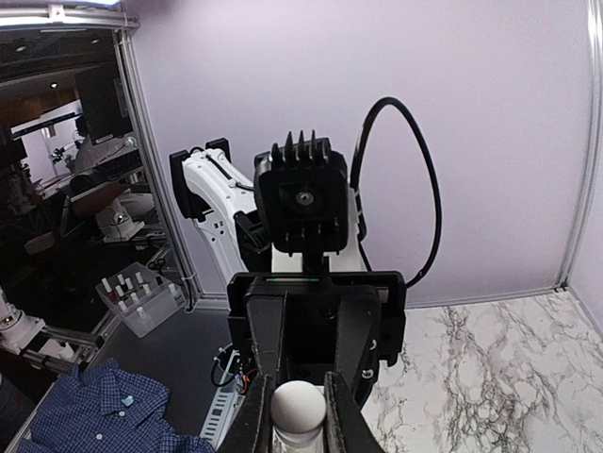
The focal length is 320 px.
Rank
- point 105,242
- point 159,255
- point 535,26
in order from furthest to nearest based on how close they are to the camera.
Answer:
1. point 105,242
2. point 159,255
3. point 535,26

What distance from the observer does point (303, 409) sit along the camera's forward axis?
0.236ft

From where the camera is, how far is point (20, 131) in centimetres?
249.2

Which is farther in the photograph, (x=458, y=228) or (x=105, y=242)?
(x=105, y=242)

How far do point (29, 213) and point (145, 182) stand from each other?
2.55 meters

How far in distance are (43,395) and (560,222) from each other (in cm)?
134.8

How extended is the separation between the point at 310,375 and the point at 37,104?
4431 millimetres

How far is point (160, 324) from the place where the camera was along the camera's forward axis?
78.3 cm

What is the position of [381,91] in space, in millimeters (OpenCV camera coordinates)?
(167, -252, 568)

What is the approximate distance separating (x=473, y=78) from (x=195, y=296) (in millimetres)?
848

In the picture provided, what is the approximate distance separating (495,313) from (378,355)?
62.3 cm

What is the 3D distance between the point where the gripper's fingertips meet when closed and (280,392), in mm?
16

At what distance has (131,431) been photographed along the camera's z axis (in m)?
0.48

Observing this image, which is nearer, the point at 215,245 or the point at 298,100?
the point at 215,245

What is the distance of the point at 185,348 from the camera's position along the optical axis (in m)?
0.69

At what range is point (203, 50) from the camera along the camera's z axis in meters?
0.58

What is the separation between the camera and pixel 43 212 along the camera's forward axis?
257.5cm

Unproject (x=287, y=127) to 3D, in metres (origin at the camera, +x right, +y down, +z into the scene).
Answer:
(-0.011, -0.192, 0.633)

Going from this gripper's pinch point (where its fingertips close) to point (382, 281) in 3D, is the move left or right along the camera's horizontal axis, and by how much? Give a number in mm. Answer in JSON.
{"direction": "right", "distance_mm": 49}

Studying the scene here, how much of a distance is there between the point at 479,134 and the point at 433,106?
0.11 metres

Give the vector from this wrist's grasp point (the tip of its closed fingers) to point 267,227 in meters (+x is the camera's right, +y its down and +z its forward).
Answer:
(-0.013, -0.050, 0.055)

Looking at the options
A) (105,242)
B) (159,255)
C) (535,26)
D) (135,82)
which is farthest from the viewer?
(105,242)

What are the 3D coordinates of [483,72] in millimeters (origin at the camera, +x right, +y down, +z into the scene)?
(370, -294, 509)

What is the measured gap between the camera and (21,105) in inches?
107.30

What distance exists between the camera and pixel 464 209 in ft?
2.10

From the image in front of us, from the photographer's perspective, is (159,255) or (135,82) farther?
(159,255)

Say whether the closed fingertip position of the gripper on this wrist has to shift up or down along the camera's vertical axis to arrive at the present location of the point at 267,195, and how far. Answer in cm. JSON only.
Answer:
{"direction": "up", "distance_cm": 6.3}
